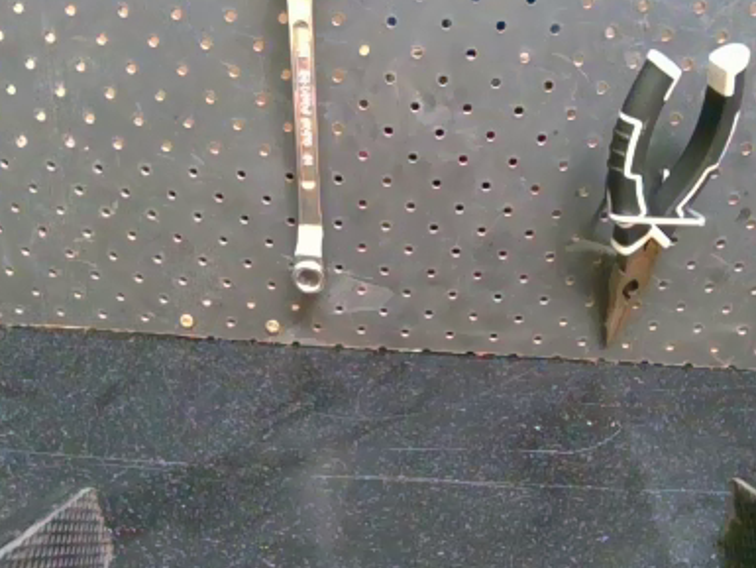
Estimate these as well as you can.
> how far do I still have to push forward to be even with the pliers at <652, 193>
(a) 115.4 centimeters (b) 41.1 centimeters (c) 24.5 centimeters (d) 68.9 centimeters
c
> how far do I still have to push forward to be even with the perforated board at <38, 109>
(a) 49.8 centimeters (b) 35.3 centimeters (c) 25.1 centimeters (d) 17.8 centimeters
c
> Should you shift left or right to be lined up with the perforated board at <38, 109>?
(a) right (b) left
b
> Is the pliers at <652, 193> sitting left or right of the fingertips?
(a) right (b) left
a
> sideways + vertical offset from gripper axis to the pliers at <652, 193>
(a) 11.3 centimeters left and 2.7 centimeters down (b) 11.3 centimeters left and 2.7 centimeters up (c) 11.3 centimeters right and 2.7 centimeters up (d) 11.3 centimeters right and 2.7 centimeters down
d
